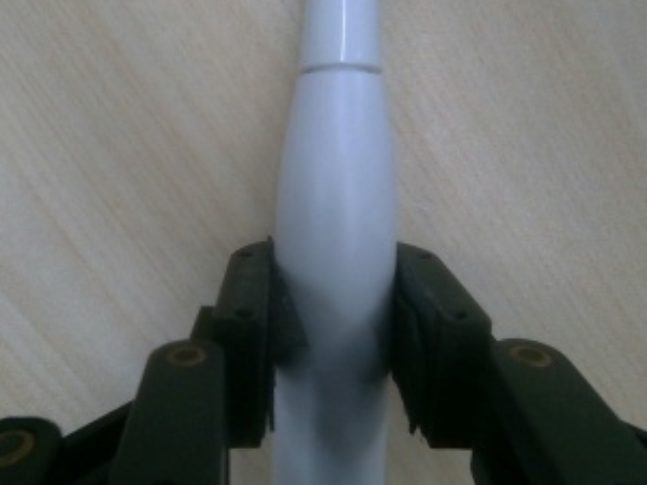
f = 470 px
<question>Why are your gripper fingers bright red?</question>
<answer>They aren't red; they're black.</answer>
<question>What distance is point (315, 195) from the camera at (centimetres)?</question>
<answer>Approximately 8.1 cm.</answer>
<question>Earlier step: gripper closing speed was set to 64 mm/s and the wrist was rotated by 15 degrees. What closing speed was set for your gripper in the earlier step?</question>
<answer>64 mm/s</answer>
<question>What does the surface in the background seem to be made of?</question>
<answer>It seems to be light wood or a wood-look laminate.</answer>
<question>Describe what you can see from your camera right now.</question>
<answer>A smooth, pale, glossy object with a long tapered body is upright in the middle of the view, with a thin seam near its top. Two black gripper fingers are on either side of it. Behind it is a light surface with a wood-grain pattern.</answer>
